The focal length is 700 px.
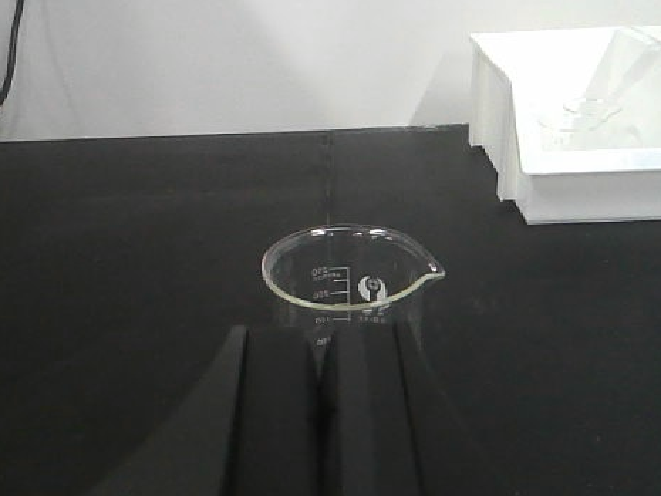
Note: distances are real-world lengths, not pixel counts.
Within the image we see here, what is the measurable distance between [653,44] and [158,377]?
510mm

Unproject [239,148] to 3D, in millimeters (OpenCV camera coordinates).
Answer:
(-97, -107, 747)

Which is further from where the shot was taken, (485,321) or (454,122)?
(454,122)

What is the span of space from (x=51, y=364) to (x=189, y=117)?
42.5 cm

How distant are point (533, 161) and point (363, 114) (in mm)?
308

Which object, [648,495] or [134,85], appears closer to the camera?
[648,495]

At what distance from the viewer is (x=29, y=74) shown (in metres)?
0.764

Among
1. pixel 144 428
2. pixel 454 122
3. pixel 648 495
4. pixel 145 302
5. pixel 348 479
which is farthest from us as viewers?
pixel 454 122

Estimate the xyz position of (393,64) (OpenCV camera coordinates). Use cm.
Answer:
(7.1, -20.4, 76.2)

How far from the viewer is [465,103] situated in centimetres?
78.5

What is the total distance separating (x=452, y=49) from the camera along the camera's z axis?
0.755 m

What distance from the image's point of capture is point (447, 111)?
2.590ft

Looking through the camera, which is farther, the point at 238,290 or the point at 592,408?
the point at 238,290

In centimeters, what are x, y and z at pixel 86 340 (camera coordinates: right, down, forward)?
(-15.5, 5.9, 44.8)

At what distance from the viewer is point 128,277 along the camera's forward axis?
51.5 centimetres

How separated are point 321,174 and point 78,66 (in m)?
0.314

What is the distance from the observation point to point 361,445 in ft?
0.276

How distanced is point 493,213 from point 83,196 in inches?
14.76

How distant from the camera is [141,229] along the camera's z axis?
0.584 meters

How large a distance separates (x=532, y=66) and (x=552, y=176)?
0.225 metres

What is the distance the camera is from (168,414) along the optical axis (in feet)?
1.261

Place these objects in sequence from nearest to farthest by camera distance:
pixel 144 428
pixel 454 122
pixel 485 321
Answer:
pixel 144 428 → pixel 485 321 → pixel 454 122

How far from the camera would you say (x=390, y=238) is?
0.348 meters
